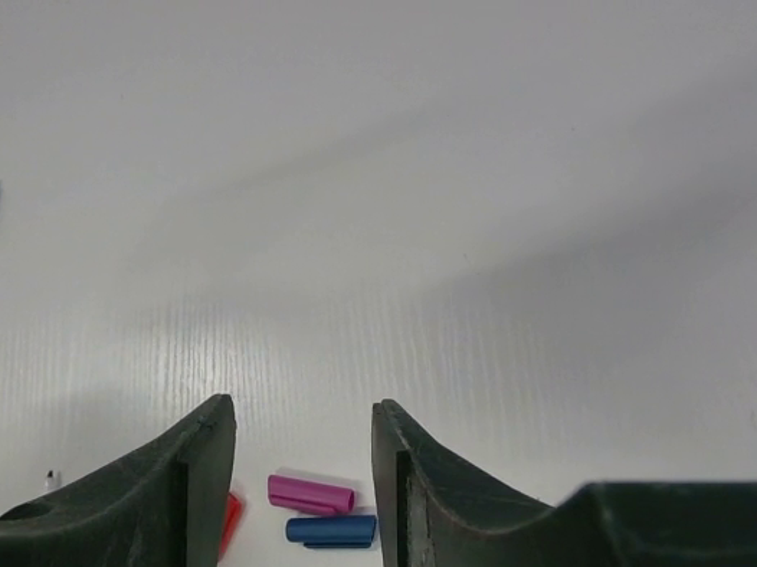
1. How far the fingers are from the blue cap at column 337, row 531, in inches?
I'd put it at 4.8 in.
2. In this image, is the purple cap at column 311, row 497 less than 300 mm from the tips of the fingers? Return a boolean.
True
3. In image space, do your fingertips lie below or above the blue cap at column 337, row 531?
In the photo, the fingertips are above the blue cap at column 337, row 531.
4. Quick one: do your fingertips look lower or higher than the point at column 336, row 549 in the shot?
The fingertips are higher in the shot.
